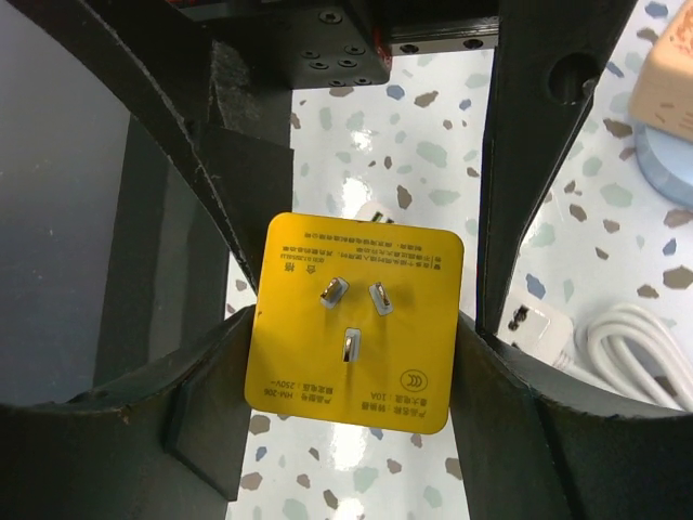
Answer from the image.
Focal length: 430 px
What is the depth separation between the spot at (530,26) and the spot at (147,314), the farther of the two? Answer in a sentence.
Subtracting the depth of the spot at (530,26) from that of the spot at (147,314) gives 28.2 cm.
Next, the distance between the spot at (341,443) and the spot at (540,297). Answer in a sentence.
The spot at (341,443) and the spot at (540,297) are 17.3 cm apart.
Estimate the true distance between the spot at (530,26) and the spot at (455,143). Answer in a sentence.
Between the spot at (530,26) and the spot at (455,143), the distance is 26.5 cm.
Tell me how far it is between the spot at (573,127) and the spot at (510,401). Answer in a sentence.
Measured in 3D, the distance from the spot at (573,127) to the spot at (510,401) is 5.4 cm.
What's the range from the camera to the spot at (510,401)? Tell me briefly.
The spot at (510,401) sits 8.2 cm from the camera.
